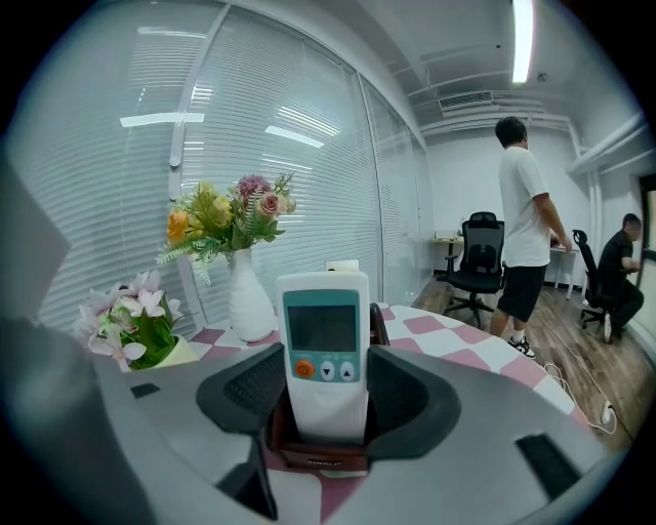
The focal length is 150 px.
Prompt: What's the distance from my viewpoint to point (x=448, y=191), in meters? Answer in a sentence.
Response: Point (x=448, y=191) has a depth from the camera of 2.113 m.

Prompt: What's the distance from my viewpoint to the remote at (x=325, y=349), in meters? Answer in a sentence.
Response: The camera sees the remote at (x=325, y=349) at a depth of 0.095 m.

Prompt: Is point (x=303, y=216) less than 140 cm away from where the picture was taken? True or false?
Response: True

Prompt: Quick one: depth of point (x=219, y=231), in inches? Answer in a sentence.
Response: Looking through the camera, point (x=219, y=231) is about 9.5 in away.

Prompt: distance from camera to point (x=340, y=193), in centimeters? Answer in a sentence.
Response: Point (x=340, y=193) sits 74.6 cm from the camera.

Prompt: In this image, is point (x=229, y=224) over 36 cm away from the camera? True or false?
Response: False

